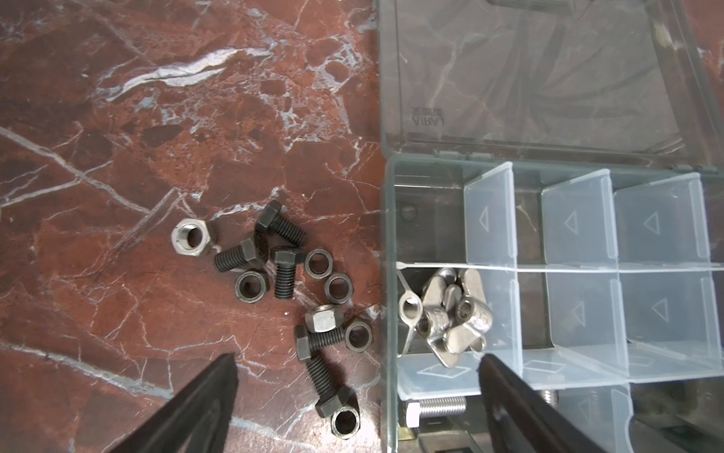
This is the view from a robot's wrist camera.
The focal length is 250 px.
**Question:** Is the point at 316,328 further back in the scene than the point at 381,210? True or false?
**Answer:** False.

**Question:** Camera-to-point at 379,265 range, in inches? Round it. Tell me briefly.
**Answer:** Roughly 8 inches.

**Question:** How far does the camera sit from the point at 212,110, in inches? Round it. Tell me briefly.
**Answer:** It's roughly 8 inches from the lens.

